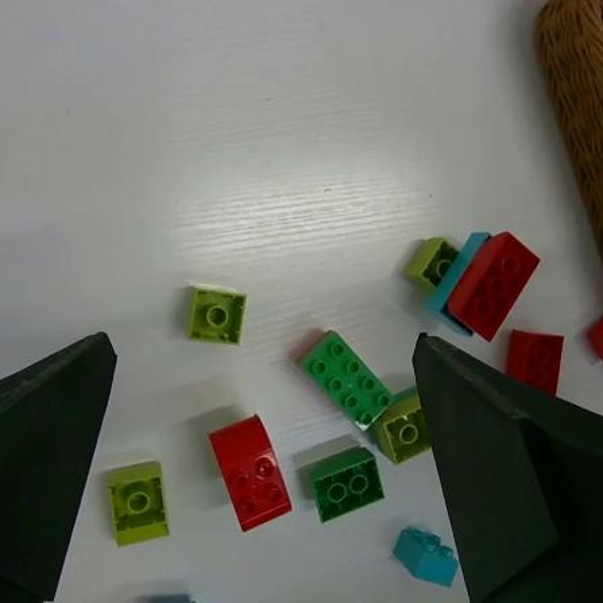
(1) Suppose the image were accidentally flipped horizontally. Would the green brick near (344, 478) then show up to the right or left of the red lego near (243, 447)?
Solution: left
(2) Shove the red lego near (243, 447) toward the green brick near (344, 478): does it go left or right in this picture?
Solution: right
